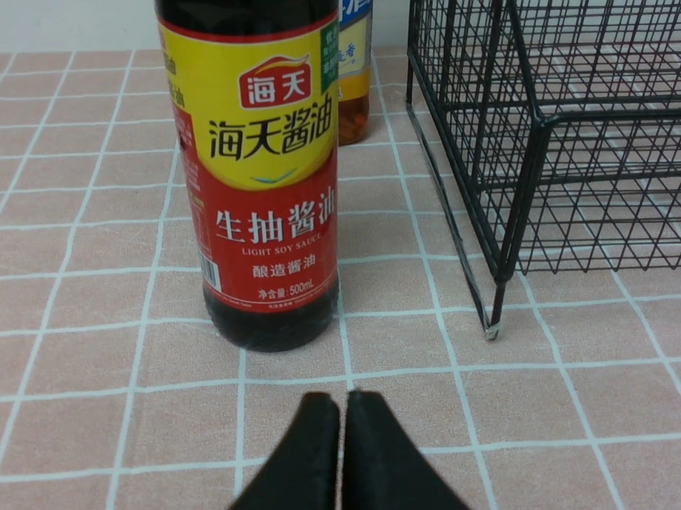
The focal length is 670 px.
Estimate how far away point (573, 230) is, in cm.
37.7
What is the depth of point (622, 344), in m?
0.32
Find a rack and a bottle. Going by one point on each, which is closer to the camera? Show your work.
Rack: at (567, 67), depth ≈ 50.7 cm
Bottle: at (252, 49), depth ≈ 19.8 cm
Comparison: 19.8 < 50.7
Closer: bottle
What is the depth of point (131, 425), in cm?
28.1
